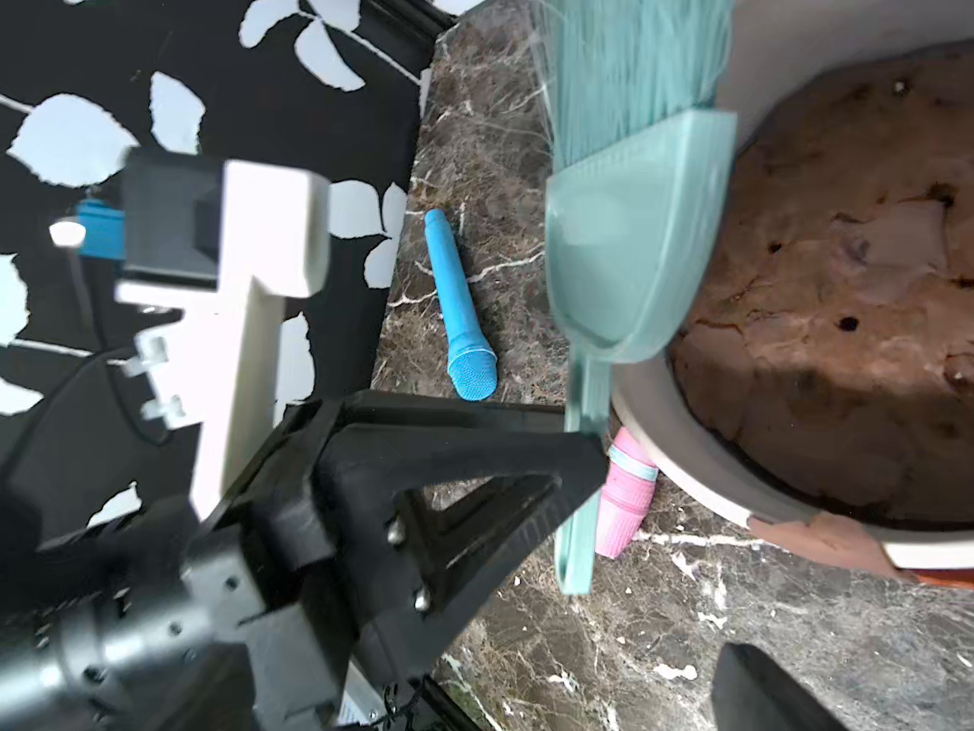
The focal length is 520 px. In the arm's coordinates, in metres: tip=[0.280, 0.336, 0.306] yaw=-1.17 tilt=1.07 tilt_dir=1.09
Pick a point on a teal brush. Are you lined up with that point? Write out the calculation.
Teal brush: pixel (633, 10)
Where the gripper would land if lowered straight down: (896, 577)
Gap right in the picture: about 0.028 m, ignoring height (the point only appears left of the landing spot because of the viewpoint)
Gap up in the picture: about 0.136 m
Picture right, in the arm's axes = (cos(yaw), sin(yaw)) = (cos(-1.17), sin(-1.17)) = (0.390, -0.921)
Picture up, in the arm's axes = (-sin(yaw), cos(yaw)) = (0.921, 0.390)
Move = gap right * picture right + gap up * picture up = 0.028 * (0.390, -0.921) + 0.136 * (0.921, 0.390) = (0.136, 0.027) m
Goal = tip + move = (0.280, 0.336) + (0.136, 0.027) = (0.416, 0.363) m
Length of the move = sqrt(0.136^2 + 0.027^2) = 0.139 m
Lined up (within 0.02 m)? 0.139 >= 0.02, so no
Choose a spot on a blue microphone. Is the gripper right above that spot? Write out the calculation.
Blue microphone: pixel (473, 360)
Where the gripper would land if lowered straight down: (896, 577)
Gap right in the picture: about -0.286 m
Gap up in the picture: about 0.165 m
Picture right, in the arm's axes = (cos(yaw), sin(yaw)) = (cos(-1.17), sin(-1.17)) = (0.390, -0.921)
Picture up, in the arm's axes = (-sin(yaw), cos(yaw)) = (0.921, 0.390)
Move = gap right * picture right + gap up * picture up = -0.286 * (0.390, -0.921) + 0.165 * (0.921, 0.390) = (0.040, 0.328) m
Goal = tip + move = (0.280, 0.336) + (0.040, 0.328) = (0.320, 0.664) m
Length of the move = sqrt(0.040^2 + 0.328^2) = 0.330 m
Lined up (within 0.02 m)? 0.330 >= 0.02, so no
